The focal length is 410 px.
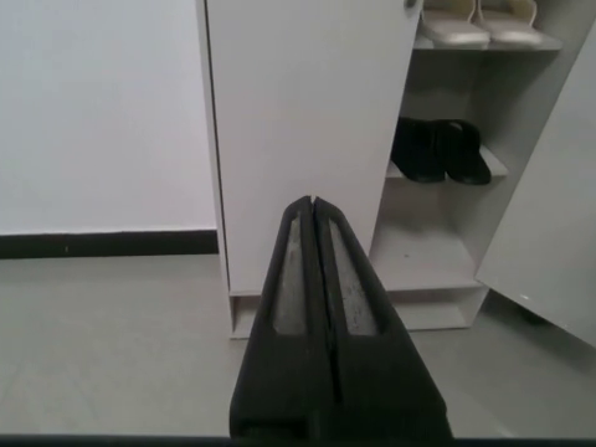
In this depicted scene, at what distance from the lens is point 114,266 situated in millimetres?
938

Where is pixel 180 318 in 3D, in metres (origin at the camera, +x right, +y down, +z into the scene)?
(-0.251, 0.202, 0.855)

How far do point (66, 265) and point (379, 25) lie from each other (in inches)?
33.50

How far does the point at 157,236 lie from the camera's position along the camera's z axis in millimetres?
936

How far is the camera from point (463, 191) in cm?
85.3

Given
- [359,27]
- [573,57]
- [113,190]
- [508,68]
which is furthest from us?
[113,190]

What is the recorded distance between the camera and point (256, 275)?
68.6 cm

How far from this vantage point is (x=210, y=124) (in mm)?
504

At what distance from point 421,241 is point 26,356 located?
832 mm

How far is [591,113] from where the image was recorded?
0.555 metres

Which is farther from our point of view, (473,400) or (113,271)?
(113,271)

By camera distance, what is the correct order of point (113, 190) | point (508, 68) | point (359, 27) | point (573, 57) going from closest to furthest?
point (359, 27)
point (573, 57)
point (508, 68)
point (113, 190)

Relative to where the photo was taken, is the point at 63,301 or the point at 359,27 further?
the point at 63,301

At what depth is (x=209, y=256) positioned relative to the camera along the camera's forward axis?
977mm

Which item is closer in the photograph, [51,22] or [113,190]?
[51,22]

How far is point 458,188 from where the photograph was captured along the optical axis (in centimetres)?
86.4

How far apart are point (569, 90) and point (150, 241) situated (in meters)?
0.832

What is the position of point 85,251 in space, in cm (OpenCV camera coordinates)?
(-50.3, 6.6, 93.4)

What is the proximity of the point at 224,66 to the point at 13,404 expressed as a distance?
72.8 centimetres

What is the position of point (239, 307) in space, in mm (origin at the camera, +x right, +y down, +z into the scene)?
(-126, 177, 855)

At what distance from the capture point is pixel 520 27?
0.557 metres

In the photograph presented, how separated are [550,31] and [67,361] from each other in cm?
99.5

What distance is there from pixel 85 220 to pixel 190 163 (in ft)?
0.943
